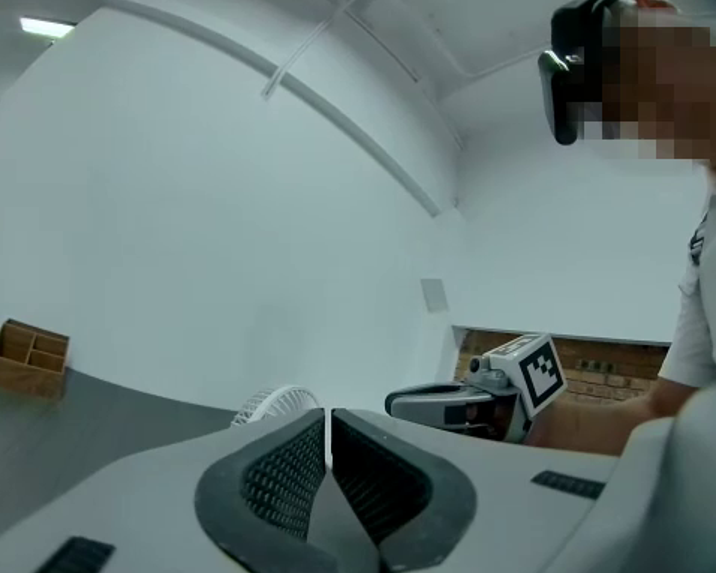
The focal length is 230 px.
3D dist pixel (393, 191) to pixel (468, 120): 1.20 meters
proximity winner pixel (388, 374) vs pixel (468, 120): Pixel (388, 374)
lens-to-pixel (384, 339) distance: 1.18 meters
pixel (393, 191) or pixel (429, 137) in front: Pixel (393, 191)
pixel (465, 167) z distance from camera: 1.70 meters
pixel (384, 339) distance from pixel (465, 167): 1.55 meters
